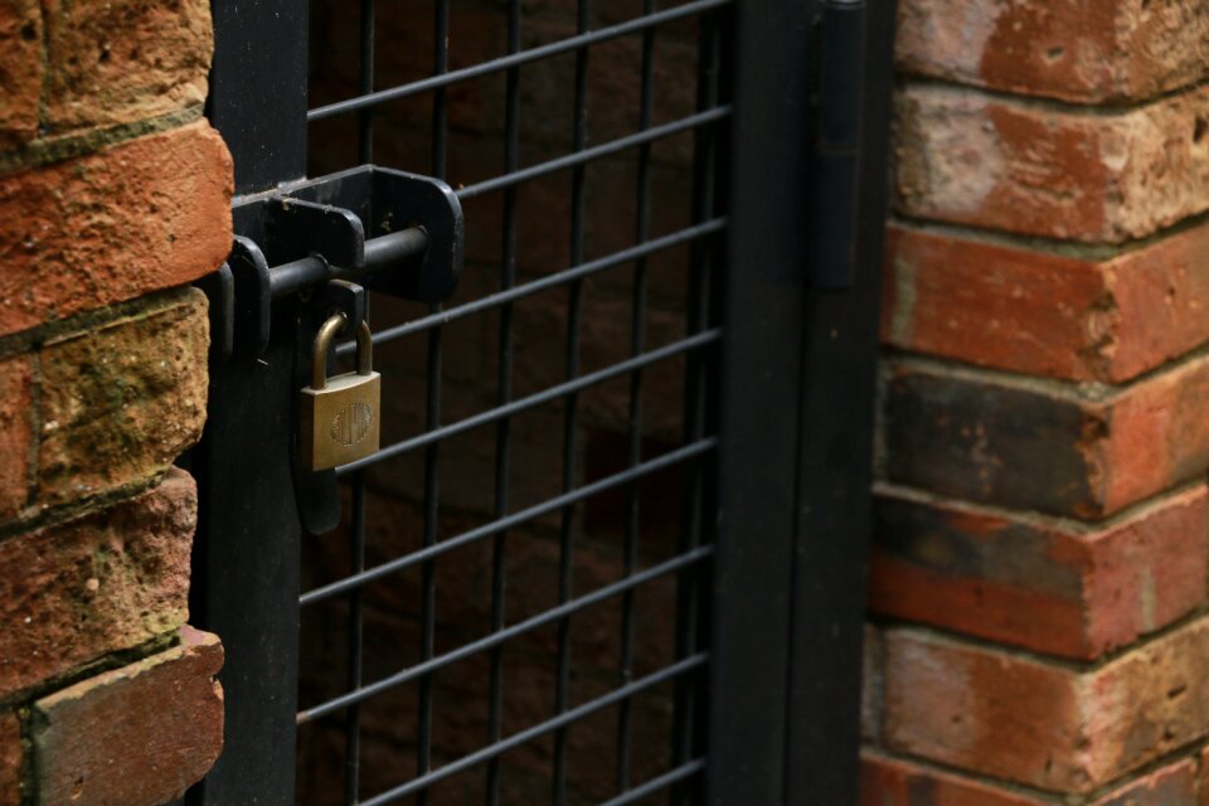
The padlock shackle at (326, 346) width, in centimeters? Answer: 3 centimeters
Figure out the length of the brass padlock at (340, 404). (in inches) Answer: 3 inches
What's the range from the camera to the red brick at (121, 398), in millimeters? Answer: 1469 millimeters
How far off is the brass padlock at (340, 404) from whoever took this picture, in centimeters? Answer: 163 centimeters
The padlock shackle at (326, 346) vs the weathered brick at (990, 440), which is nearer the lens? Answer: The padlock shackle
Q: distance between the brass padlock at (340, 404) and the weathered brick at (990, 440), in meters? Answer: 0.61 meters
